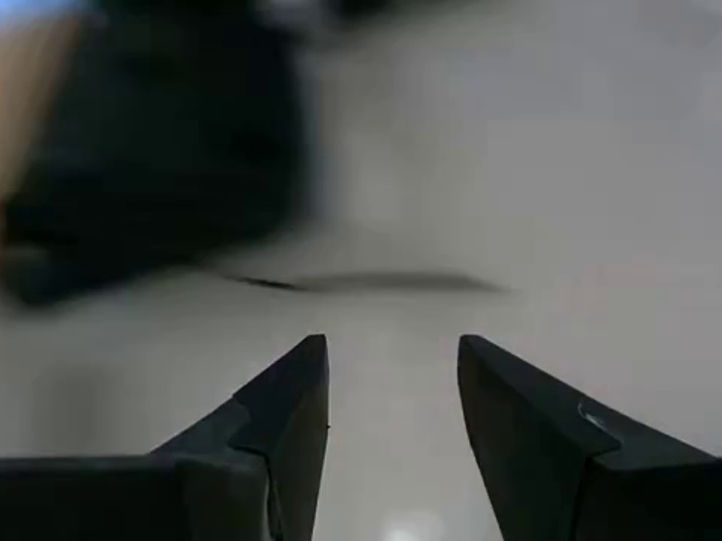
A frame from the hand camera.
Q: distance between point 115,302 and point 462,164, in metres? 0.318m.
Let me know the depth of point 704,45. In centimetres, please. 37.4cm.
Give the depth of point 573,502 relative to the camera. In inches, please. 2.4in.
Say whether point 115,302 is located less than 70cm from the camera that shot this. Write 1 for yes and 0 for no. 1
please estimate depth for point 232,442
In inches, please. 2.4in.
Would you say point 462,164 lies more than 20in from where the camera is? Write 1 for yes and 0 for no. 0
